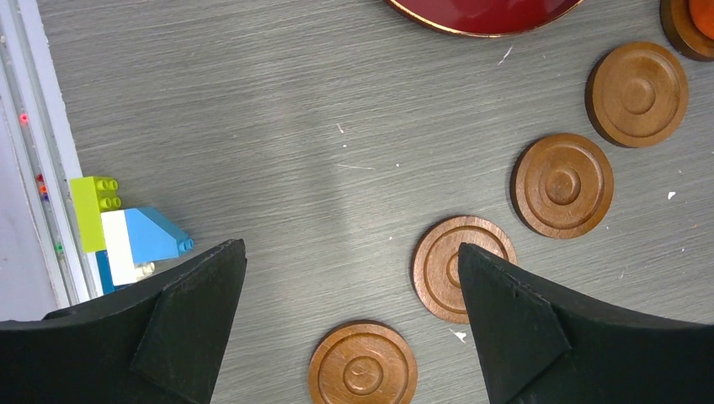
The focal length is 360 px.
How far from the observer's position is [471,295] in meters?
0.13

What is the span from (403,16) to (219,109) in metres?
0.20

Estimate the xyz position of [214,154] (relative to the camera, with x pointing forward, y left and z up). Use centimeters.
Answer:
(34.5, 13.6, 4.8)

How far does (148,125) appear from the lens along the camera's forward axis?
0.34 meters

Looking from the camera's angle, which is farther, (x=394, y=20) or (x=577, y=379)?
(x=394, y=20)

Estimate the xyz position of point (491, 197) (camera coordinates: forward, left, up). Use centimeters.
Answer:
(37.6, -13.9, 0.7)

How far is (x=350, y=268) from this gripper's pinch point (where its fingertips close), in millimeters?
219

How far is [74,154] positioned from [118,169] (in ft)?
0.14

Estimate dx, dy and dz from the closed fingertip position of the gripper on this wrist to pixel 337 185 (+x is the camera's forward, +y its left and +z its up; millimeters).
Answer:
(209, 17, 36)

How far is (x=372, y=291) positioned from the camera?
0.37 metres

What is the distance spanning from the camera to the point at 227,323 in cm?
13.0

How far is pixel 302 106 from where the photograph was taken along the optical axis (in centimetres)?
35.2

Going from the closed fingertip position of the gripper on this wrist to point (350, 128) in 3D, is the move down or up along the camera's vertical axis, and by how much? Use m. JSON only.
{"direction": "up", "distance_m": 0.092}

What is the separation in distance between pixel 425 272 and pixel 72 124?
0.36 meters

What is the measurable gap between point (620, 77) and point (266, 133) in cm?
36.9

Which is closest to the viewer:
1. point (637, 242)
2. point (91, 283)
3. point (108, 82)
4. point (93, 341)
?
point (93, 341)

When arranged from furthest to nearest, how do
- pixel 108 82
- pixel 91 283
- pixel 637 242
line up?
pixel 637 242
pixel 91 283
pixel 108 82

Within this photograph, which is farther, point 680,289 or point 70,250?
point 680,289

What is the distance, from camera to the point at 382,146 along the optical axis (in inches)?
14.25

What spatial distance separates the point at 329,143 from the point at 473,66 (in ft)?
0.55

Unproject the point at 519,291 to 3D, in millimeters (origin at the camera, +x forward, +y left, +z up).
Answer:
(94, -42, -23)

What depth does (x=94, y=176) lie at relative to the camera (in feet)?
1.10

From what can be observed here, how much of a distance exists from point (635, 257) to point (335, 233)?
33.0cm

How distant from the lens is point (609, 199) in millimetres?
378

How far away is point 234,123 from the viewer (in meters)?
0.35

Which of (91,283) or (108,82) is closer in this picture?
(108,82)

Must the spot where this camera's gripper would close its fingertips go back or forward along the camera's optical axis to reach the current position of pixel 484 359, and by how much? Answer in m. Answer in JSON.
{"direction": "back", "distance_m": 0.029}
